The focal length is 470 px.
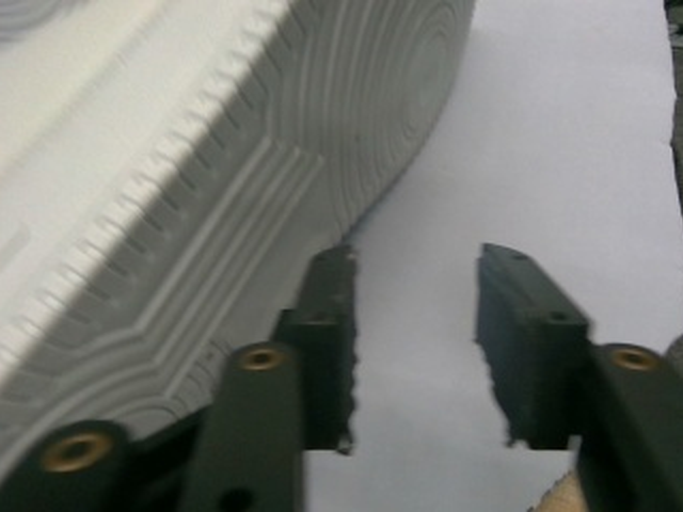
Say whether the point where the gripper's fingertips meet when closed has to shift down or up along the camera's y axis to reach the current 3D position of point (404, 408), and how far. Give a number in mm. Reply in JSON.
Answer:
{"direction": "down", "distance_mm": 42}

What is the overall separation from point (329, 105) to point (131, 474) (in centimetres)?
9.8

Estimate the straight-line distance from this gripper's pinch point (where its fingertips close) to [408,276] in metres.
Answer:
0.058

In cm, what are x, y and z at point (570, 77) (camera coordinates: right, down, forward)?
(10.5, -8.2, 20.4)

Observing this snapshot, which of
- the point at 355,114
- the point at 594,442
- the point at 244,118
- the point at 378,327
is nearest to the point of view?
the point at 594,442

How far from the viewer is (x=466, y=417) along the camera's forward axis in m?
0.142

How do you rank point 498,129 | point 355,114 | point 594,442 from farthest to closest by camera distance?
point 498,129 > point 355,114 > point 594,442

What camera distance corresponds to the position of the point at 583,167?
18.0cm

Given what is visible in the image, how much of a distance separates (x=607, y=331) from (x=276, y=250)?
110mm

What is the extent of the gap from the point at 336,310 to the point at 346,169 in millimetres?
76

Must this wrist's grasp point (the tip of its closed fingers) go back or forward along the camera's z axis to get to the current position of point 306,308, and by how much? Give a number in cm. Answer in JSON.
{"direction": "back", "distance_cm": 3.0}

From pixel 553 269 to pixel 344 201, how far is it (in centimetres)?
7.9

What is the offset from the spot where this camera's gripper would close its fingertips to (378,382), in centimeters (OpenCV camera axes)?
(-0.5, 3.5, 4.1)

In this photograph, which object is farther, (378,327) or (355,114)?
(378,327)

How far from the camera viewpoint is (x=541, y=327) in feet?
0.230

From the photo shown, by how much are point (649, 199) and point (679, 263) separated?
0.028 meters

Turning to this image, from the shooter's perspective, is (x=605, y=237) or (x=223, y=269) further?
(x=605, y=237)

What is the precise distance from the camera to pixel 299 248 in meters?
0.138

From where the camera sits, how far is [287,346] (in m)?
0.074

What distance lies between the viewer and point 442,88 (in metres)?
0.193

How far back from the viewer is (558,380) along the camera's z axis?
2.82 inches

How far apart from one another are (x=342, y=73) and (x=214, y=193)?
0.164 ft

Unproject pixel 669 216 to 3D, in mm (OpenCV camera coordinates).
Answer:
(122, -15, 163)

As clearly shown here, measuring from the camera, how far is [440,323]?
15.8cm

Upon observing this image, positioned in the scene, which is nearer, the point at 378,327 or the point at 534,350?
the point at 534,350

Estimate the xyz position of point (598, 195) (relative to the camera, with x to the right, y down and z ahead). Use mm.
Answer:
(100, -24, 173)

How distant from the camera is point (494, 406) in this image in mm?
142
